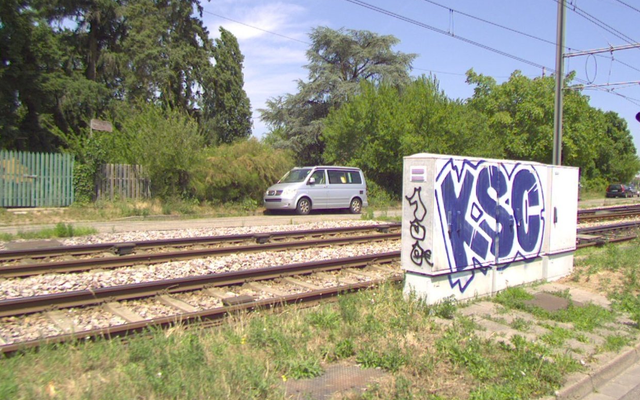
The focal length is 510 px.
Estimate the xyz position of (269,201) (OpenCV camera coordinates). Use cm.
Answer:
(-199, 7, 2011)

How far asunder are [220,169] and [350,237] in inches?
386

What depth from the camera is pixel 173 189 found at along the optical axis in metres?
19.0

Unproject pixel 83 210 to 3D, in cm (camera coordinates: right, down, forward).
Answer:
(-813, 34, 1725)

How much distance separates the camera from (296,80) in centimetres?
4743

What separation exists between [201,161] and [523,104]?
1132 inches

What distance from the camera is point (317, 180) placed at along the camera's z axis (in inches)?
834

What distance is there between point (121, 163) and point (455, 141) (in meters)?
17.0

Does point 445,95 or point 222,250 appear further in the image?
point 445,95

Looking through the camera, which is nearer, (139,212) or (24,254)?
(24,254)

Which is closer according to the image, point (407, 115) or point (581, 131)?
point (407, 115)

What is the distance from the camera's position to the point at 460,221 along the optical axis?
16.7 feet

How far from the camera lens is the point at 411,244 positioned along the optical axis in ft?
16.6

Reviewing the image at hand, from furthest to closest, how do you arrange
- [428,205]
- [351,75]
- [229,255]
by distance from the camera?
[351,75] → [229,255] → [428,205]

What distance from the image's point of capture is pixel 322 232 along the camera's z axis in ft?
42.7

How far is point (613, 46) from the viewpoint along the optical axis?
24480 millimetres

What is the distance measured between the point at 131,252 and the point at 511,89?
38375mm

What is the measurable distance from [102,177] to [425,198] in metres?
16.1

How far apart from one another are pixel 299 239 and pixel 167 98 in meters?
11.7

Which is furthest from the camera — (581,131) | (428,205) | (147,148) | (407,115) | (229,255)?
(581,131)

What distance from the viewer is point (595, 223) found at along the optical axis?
18.5 m

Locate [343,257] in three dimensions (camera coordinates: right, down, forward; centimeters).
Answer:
(39, 91, 865)

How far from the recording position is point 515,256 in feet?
19.3
